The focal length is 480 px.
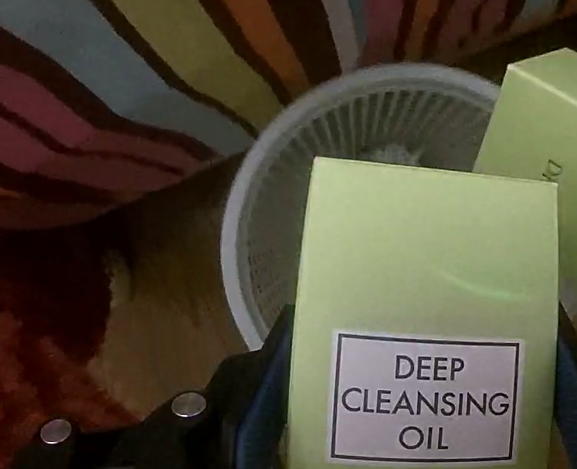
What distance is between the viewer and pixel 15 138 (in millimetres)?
212

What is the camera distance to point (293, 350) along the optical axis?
9.0cm

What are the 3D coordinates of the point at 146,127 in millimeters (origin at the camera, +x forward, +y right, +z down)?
(270, -87, -60)

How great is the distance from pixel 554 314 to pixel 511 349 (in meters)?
0.012

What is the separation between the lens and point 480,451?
81 mm

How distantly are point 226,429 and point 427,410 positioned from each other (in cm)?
3.8

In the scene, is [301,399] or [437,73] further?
[437,73]

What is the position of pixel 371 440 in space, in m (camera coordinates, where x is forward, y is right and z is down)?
(0.084, 0.014, 0.040)

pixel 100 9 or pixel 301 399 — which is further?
pixel 100 9

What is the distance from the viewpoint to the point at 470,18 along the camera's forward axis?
29.7cm

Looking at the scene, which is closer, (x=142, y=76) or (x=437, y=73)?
(x=142, y=76)

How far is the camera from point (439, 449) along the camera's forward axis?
8.2 cm

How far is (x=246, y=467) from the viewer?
0.075m

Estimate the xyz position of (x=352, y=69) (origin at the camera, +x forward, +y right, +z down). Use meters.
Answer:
(0.301, 0.040, -0.110)

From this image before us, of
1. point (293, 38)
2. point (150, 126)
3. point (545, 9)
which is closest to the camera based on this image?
point (293, 38)

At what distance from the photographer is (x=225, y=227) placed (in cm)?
30.6

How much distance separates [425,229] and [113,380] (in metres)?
0.584

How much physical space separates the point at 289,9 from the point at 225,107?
3.80 inches

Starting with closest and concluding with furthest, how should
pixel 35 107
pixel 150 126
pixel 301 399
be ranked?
pixel 301 399 < pixel 35 107 < pixel 150 126

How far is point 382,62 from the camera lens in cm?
31.7

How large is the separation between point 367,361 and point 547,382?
37mm

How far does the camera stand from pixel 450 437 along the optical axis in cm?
8.2

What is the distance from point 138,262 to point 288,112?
34.4cm
